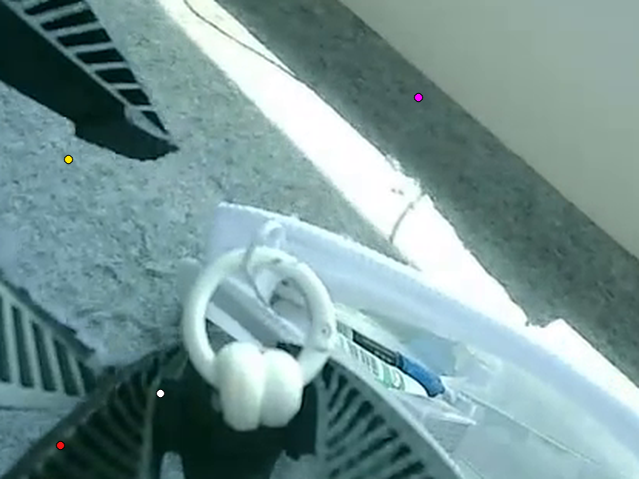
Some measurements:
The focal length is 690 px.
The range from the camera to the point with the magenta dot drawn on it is 50.7cm.
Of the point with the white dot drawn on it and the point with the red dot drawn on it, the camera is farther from the point with the white dot drawn on it.
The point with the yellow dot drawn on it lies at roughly 33.7cm from the camera.
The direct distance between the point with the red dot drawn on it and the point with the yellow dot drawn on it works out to 26.6cm.
